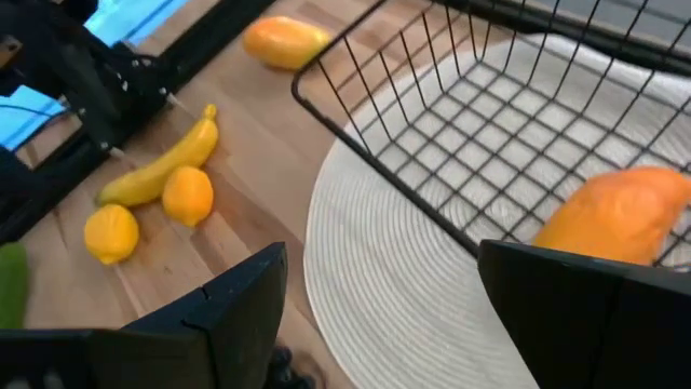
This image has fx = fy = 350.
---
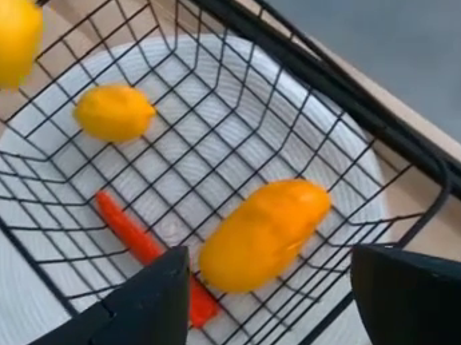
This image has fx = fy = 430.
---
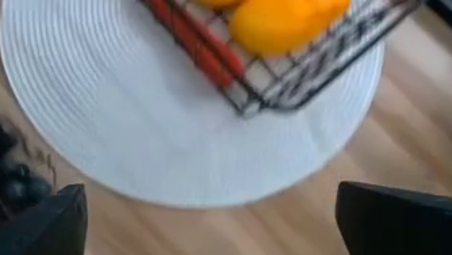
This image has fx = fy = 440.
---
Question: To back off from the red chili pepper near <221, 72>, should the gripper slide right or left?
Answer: Left

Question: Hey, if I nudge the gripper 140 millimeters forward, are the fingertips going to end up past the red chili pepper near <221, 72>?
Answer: No

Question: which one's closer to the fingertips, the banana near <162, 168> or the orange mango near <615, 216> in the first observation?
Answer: The orange mango

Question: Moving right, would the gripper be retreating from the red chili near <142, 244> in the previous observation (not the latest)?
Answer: Yes

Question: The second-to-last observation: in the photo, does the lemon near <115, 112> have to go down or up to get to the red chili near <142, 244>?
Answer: Down

